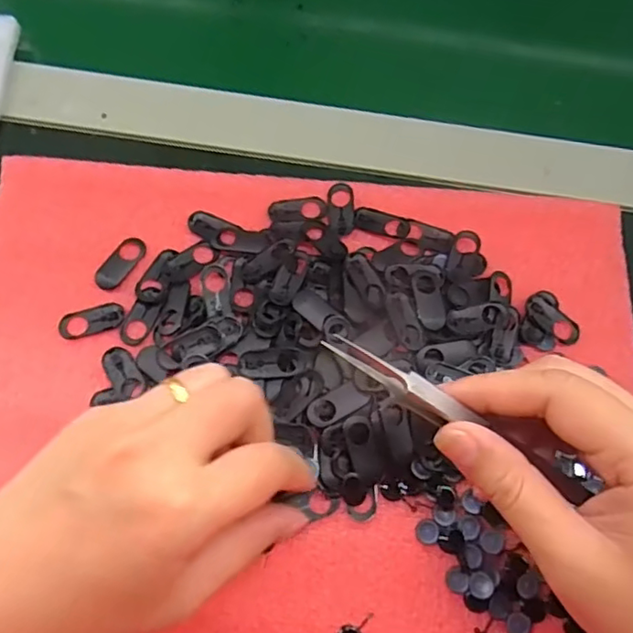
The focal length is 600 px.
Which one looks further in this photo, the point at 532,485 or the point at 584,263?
the point at 584,263

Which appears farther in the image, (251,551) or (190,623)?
(190,623)

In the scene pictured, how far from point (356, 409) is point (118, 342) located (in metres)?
0.121

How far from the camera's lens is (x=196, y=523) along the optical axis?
0.183 metres

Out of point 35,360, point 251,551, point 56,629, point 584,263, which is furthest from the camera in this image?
point 584,263

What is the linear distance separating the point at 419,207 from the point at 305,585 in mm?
199

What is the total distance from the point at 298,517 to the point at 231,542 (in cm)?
3.1

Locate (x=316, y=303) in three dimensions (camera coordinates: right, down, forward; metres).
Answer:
(0.000, -0.006, 0.292)

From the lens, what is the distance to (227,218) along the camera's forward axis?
0.319 metres

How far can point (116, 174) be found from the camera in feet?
1.071

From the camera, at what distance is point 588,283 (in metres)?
0.319

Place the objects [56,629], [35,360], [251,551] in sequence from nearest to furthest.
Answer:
1. [56,629]
2. [251,551]
3. [35,360]

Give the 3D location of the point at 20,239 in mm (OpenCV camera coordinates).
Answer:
(-155, -40, 311)

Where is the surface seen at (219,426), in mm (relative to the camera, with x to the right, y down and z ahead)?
(-34, 39, 209)

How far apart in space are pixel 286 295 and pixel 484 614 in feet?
0.553

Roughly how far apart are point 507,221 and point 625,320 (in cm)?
8.0

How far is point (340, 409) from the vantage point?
27.7 centimetres

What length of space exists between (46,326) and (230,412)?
5.35 inches

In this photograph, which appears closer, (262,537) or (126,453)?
(126,453)

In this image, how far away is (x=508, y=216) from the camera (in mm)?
328

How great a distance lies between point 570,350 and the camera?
0.303 metres

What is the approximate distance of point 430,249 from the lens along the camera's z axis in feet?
1.036

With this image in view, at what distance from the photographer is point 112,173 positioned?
32.7 cm
